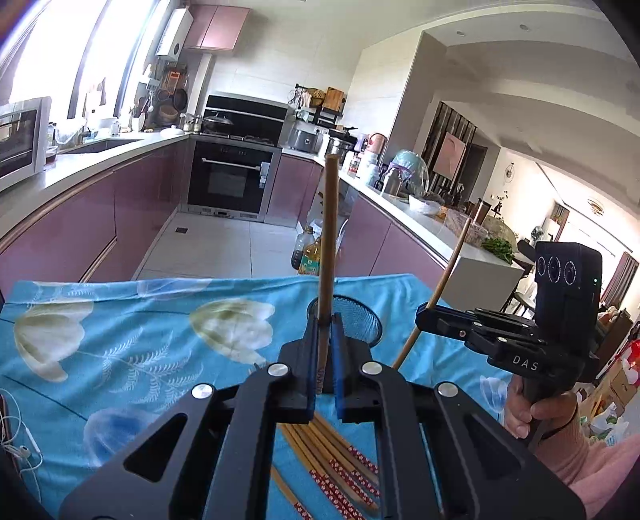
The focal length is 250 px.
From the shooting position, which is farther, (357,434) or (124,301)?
(124,301)

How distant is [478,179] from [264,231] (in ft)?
13.36

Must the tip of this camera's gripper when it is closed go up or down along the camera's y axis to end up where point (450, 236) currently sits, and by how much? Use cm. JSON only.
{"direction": "up", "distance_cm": 12.5}

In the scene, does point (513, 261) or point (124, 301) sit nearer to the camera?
point (124, 301)

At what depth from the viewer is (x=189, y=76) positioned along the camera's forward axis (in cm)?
183.9

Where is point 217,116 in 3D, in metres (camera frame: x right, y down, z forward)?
(-1.053, -1.415, 2.004)

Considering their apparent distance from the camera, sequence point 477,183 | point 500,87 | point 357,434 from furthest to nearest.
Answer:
point 477,183 > point 500,87 > point 357,434

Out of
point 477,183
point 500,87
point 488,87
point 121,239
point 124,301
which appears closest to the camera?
point 124,301

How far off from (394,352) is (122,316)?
1.387ft

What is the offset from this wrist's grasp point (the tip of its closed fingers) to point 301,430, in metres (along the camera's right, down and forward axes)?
(-0.022, 0.153, 0.090)

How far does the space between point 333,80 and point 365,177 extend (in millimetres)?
1762

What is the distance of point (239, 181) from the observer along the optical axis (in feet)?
7.20

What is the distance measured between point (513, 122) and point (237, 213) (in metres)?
3.98

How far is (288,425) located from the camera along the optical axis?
0.22 meters

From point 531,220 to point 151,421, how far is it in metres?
5.55

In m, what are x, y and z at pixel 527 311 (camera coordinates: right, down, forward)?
(1.796, 0.463, 1.566)

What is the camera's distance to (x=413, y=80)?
1447 mm

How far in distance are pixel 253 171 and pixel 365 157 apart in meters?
1.06

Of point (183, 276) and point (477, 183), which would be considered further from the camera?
point (477, 183)

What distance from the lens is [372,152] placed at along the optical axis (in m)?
1.73

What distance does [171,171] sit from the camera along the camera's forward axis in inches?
63.30

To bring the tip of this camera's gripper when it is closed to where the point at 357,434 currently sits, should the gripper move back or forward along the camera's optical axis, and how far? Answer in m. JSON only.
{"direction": "forward", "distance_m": 0.101}

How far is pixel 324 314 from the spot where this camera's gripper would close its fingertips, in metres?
0.02

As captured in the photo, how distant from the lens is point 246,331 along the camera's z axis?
12.91 inches

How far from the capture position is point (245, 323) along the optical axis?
0.34 meters

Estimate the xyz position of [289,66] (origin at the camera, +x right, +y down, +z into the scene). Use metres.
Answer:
(-0.367, -2.162, 2.136)

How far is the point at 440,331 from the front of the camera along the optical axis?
0.17 m
